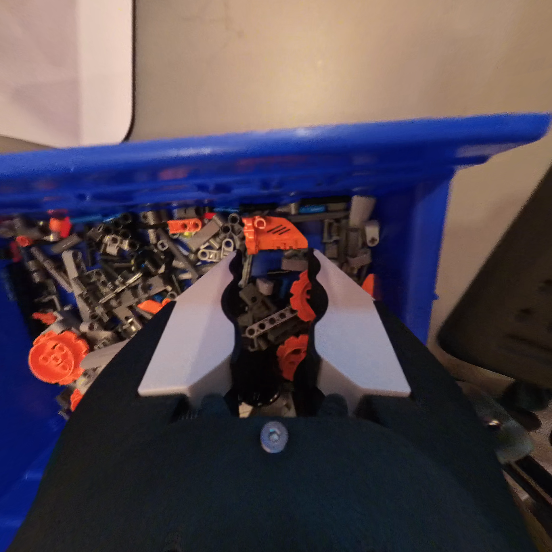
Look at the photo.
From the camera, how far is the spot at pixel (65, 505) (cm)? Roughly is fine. 4 centimetres
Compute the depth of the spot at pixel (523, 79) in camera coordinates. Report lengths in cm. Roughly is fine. 13 centimetres
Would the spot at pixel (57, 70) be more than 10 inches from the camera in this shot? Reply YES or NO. NO
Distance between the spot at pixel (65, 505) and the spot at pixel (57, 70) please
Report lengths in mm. 207 millimetres
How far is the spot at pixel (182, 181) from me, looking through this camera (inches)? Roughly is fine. 3 inches
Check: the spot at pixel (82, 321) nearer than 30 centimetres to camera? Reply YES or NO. YES
